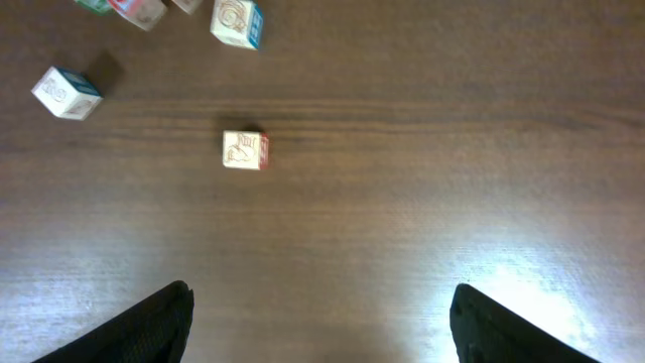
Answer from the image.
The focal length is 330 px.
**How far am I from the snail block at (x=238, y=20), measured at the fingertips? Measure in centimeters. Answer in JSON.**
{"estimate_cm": 24.3}

